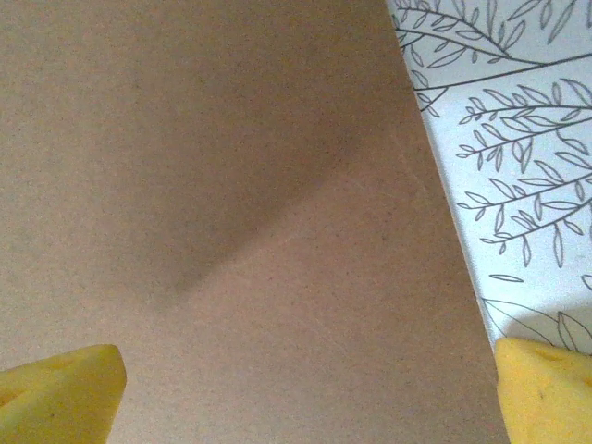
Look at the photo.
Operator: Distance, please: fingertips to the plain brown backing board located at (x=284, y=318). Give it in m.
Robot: 0.019m
